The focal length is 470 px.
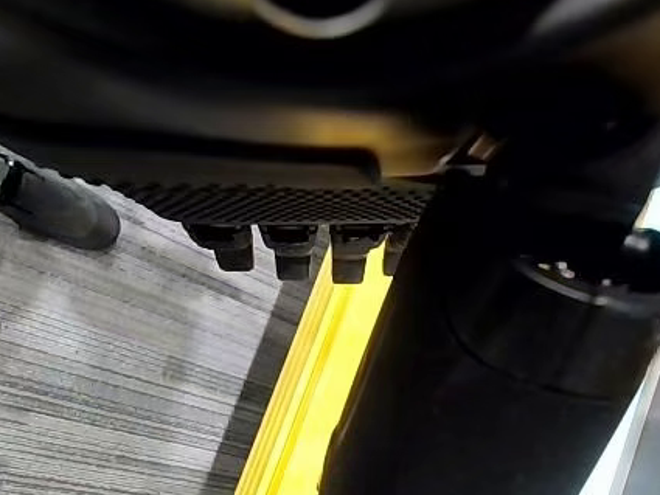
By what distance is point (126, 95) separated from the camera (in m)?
0.050

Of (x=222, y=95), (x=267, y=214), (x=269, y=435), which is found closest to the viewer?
(x=222, y=95)

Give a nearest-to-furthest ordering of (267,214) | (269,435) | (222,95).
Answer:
(222,95), (267,214), (269,435)

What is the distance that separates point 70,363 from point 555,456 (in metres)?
0.563

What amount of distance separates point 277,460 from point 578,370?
1.348 ft

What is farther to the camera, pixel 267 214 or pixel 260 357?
pixel 260 357

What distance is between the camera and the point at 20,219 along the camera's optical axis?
48.8cm

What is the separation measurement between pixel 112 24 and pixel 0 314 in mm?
557

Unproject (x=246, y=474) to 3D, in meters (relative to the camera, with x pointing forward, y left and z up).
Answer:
(0.450, 0.086, -0.231)

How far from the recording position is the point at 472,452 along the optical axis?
61 millimetres

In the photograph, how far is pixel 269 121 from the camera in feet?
0.176

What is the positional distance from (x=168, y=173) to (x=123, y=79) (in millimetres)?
15

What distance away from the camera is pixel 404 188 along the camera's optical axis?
2.84 inches

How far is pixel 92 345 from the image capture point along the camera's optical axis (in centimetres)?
52.3

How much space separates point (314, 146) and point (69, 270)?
0.545 metres

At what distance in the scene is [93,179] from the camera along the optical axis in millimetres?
67

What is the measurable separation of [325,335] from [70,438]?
0.323 metres

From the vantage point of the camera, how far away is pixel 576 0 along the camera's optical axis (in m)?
0.044

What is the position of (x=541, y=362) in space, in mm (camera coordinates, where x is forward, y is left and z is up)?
(56, -26, -14)

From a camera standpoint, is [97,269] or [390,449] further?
[97,269]

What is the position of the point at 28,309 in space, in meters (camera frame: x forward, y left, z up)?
(0.500, 0.323, -0.068)

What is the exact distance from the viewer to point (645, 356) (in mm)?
58

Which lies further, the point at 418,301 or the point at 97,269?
the point at 97,269
